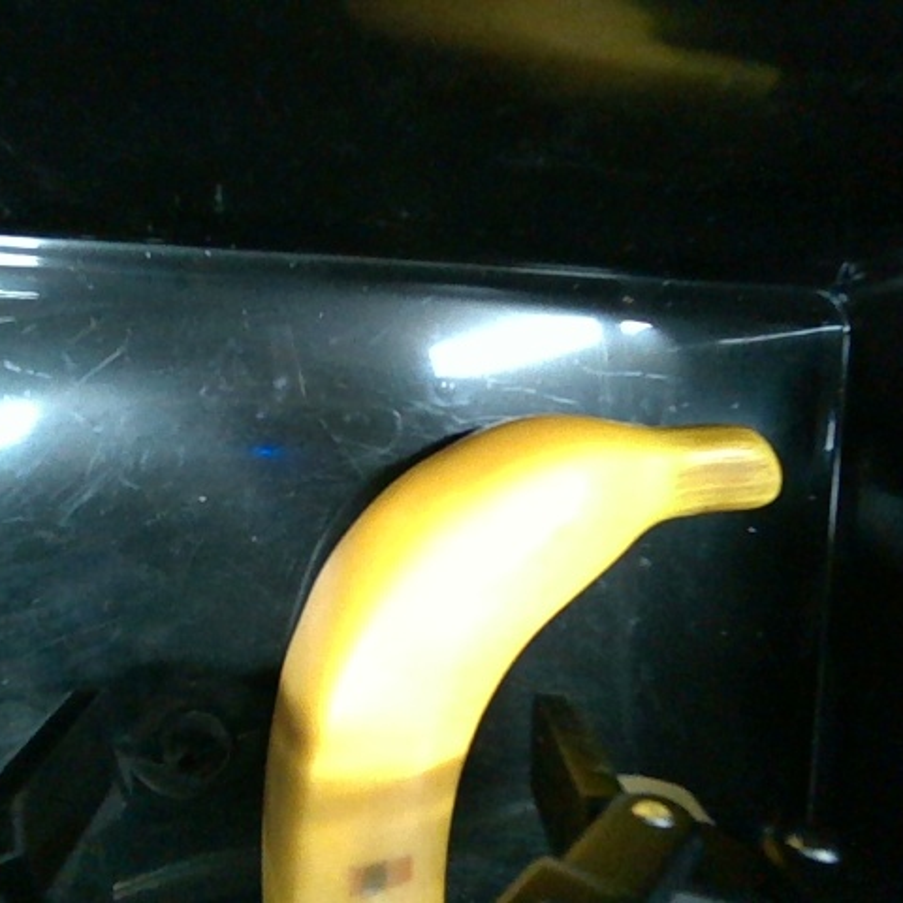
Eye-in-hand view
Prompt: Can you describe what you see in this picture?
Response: A yellow banana, possibly a fake one, lies on a scratched, shiny dark surface with bright light reflections, with dark gripper fingers near the bottom of the view.

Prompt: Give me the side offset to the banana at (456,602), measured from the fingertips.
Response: 2.6 centimetres to the right.

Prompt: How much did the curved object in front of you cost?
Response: Can't tell from the photo.

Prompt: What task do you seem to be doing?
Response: Probably picking up or placing a banana.

